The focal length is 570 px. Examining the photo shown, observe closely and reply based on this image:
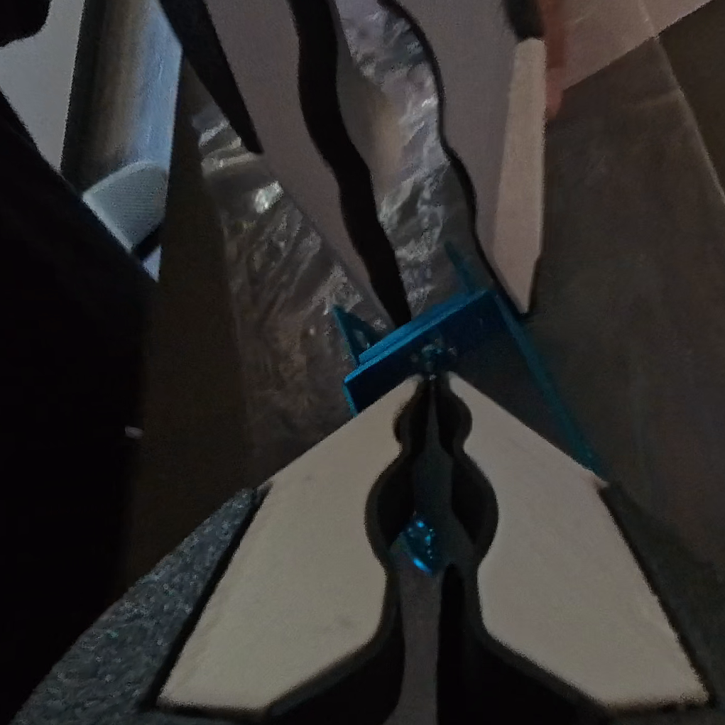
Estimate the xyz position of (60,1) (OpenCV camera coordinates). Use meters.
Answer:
(-0.764, -0.923, 1.780)

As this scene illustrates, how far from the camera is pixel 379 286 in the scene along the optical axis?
17.4cm

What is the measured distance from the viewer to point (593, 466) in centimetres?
14.7

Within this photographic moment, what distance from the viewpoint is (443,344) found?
0.587ft

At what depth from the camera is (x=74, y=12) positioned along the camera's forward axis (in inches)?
71.25

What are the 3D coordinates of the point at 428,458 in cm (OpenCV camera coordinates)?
(2.3, 3.3, 18.5)

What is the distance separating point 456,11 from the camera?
0.133 m

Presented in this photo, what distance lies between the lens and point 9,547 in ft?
0.808

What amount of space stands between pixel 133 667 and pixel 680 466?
0.458 ft

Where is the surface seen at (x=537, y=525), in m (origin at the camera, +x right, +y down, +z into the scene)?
(0.027, 0.025, 0.082)

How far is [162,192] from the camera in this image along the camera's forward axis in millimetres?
501

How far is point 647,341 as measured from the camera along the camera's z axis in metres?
0.160

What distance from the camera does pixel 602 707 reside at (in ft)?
0.181
